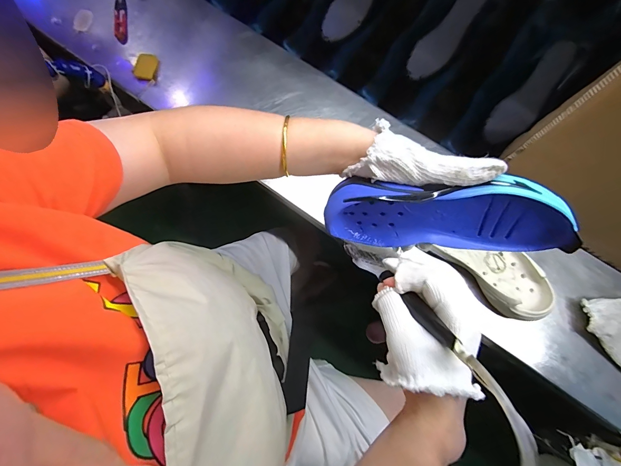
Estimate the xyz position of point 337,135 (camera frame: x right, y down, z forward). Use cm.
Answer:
(2.5, -9.2, 30.0)

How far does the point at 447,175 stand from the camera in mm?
284

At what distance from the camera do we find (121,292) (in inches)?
8.66

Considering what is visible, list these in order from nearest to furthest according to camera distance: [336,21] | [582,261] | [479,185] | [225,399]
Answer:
[225,399]
[479,185]
[582,261]
[336,21]

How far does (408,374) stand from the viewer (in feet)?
0.80

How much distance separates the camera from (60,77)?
54.9cm

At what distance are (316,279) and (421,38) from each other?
2.661 ft

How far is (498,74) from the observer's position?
63.2 centimetres

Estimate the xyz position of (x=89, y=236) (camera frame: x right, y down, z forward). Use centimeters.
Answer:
(-14.9, 0.2, 21.5)

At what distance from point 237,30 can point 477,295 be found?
650 millimetres

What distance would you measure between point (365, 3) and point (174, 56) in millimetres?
390

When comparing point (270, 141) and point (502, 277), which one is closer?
point (270, 141)

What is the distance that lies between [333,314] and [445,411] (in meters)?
0.92

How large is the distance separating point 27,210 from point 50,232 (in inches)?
0.64

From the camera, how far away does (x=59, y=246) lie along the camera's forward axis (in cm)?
19.1

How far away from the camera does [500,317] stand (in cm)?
52.0

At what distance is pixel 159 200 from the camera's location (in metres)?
1.22

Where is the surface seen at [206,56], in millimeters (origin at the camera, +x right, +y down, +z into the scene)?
(-200, -342, 618)

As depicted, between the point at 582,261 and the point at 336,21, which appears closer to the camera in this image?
the point at 582,261

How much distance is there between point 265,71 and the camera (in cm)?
59.9

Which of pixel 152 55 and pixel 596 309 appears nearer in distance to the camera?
pixel 596 309

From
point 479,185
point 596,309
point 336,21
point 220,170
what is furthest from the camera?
point 336,21

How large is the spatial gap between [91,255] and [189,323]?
0.08 meters
